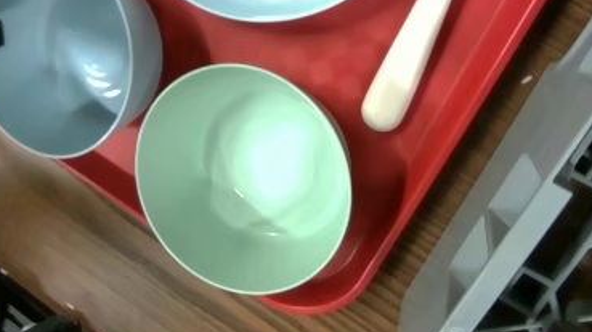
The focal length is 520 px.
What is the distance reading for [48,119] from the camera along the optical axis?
13.02 inches

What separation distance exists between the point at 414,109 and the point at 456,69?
0.094 ft

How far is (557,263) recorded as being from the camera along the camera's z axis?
25.3 cm

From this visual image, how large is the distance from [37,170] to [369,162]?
0.797 ft

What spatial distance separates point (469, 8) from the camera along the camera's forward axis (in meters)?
0.246

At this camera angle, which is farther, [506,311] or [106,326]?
[106,326]

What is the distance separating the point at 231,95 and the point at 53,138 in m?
0.116

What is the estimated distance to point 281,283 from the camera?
27.0 cm

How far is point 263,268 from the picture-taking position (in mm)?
287

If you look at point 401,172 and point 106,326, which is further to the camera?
point 106,326

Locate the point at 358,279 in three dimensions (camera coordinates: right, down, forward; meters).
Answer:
(0.035, 0.062, 0.286)

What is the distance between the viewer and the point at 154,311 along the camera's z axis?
14.47 inches

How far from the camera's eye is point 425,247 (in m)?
0.286

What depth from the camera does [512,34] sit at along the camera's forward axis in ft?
0.759

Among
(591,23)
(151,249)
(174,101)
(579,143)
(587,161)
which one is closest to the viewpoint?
(579,143)

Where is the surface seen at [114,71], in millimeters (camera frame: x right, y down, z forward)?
(-113, -59, 325)

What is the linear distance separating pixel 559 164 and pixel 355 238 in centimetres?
15.0

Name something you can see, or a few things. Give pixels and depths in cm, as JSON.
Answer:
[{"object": "pale green bowl", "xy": [246, 178], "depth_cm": 30.9}, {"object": "white spoon", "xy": [433, 12], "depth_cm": 24.4}]
